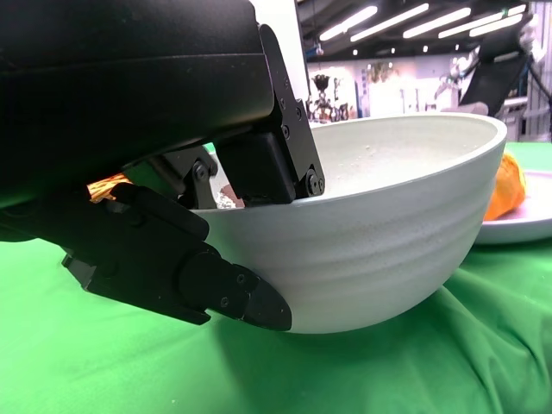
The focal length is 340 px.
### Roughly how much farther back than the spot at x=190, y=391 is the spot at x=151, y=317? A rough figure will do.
66 mm

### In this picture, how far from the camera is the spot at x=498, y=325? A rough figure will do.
163 mm

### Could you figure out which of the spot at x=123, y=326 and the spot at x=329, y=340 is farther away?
The spot at x=123, y=326

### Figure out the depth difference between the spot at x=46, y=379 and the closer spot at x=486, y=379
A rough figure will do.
38 mm

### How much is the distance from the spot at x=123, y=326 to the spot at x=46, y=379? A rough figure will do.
48 mm

